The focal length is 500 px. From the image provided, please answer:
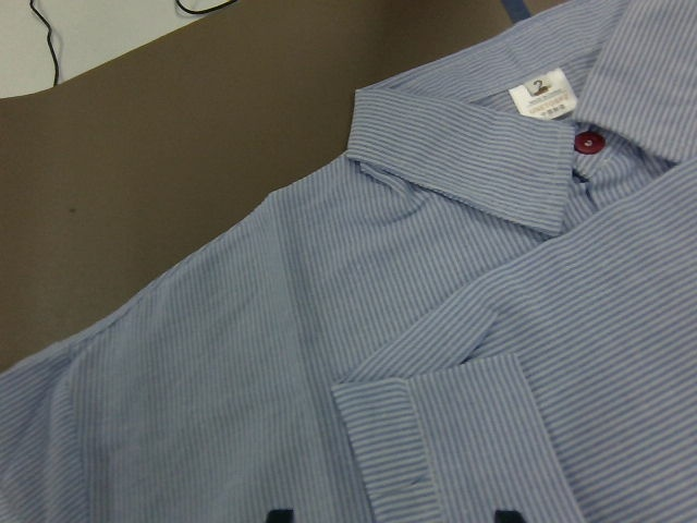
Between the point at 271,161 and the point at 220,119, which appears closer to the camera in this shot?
the point at 271,161

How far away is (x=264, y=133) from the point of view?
283 mm

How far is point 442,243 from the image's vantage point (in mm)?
225

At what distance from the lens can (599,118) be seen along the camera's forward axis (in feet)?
0.714

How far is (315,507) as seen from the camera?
19.5 cm

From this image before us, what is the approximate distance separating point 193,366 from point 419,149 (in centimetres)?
14.8

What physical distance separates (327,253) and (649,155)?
14.7cm

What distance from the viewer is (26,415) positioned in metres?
0.237

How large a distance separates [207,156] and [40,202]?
0.116 metres

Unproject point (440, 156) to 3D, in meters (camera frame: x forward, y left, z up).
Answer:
(0.239, -0.043, 0.049)

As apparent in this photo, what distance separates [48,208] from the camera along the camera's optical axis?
308mm

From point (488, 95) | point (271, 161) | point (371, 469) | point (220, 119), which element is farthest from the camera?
point (220, 119)

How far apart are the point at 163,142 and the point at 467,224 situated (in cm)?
19.1

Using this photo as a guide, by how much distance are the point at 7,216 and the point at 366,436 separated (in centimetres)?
26.9

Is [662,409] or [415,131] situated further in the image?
[415,131]

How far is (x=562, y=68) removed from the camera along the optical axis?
9.52 inches

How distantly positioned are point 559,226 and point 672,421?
0.270 ft

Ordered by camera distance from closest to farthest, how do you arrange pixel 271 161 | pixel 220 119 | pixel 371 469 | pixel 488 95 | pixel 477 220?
pixel 371 469 < pixel 477 220 < pixel 488 95 < pixel 271 161 < pixel 220 119

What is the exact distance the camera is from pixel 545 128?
0.230 meters

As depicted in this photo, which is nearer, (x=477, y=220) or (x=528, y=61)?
(x=477, y=220)

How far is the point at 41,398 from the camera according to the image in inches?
9.60

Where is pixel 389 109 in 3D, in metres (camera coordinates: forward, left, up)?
(0.253, -0.020, 0.076)

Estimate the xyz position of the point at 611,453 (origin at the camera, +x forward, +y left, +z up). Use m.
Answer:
(0.174, -0.090, -0.067)
